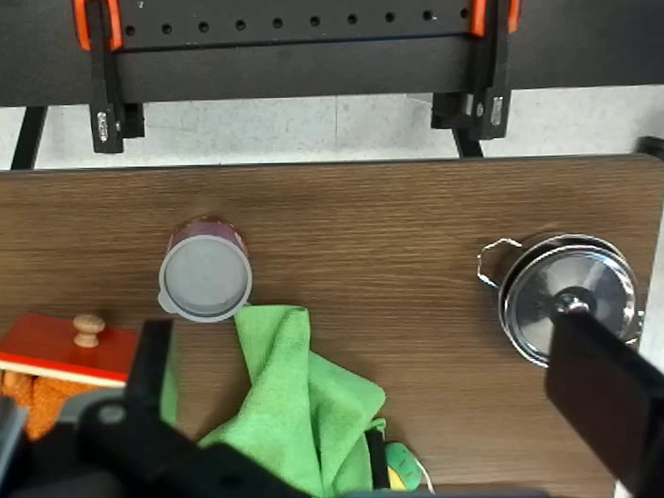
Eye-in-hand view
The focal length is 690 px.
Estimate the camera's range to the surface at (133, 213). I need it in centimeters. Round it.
The depth is 52 cm.
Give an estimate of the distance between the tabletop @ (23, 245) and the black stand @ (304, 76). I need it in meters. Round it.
Looks like 0.25 m.
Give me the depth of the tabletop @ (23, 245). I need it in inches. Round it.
It's about 20 in away.
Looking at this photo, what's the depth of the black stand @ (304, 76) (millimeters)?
That's 509 mm.
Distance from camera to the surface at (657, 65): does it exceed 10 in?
yes
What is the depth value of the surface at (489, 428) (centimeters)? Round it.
About 62 cm from the camera.
